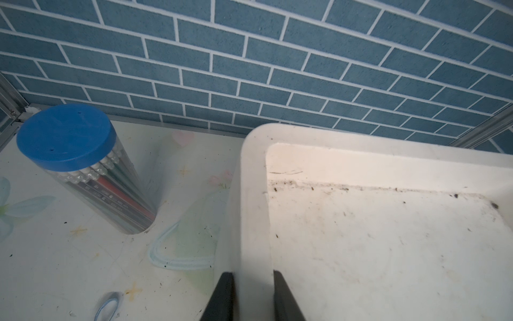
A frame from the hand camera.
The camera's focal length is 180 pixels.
What two moves in the plane normal to the approach direction would put the TCP in line with the blue lid at pixel column 66, row 136?
a) 168 mm left; 42 mm down b) 168 mm left; 42 mm up c) 168 mm right; 42 mm up d) 168 mm right; 42 mm down
Answer:
b
What forward advance puts the fingertips level with the blue lid at pixel column 66, row 136?
a) 179 mm b) 54 mm c) 99 mm d) 324 mm
Answer:
c
